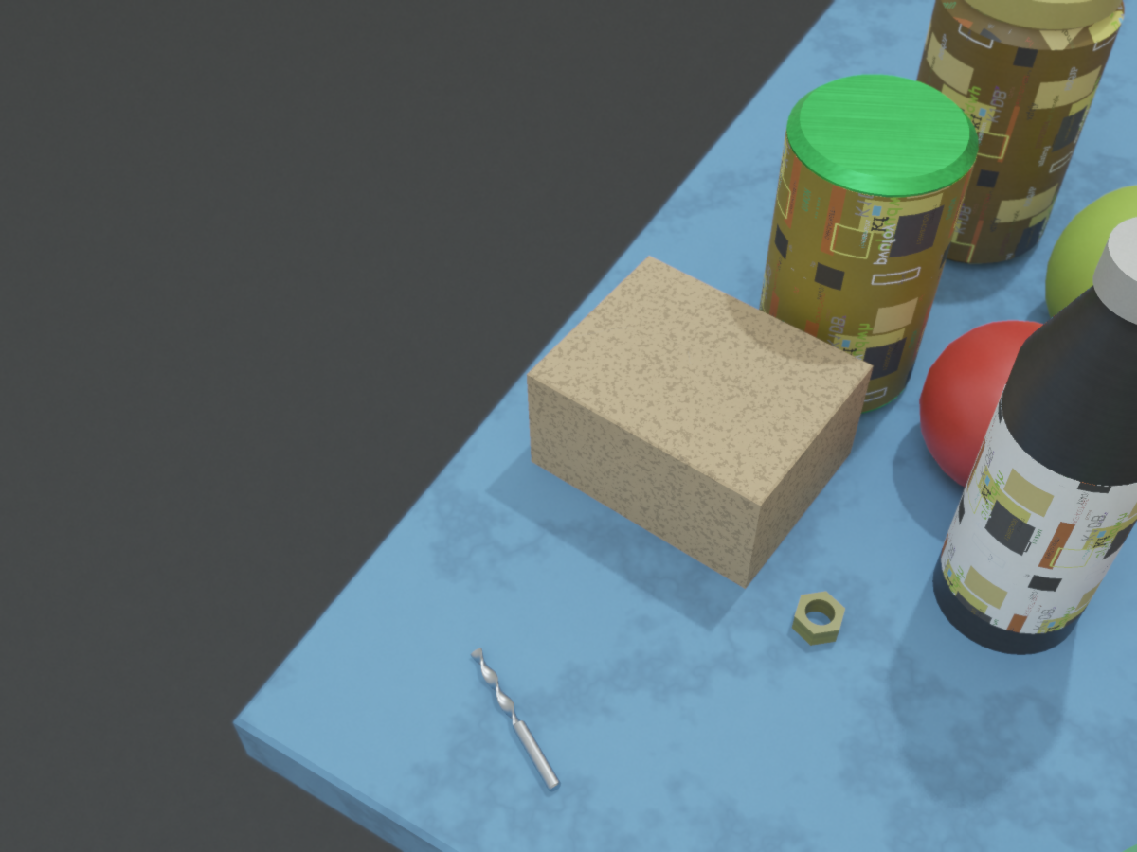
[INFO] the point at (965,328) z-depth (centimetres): 54.4
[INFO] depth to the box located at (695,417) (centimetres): 44.5
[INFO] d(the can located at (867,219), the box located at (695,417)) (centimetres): 8.9
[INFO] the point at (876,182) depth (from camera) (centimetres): 42.1
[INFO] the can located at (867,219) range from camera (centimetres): 43.0
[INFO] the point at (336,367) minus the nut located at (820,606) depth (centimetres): 111.5
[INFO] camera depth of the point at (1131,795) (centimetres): 41.1
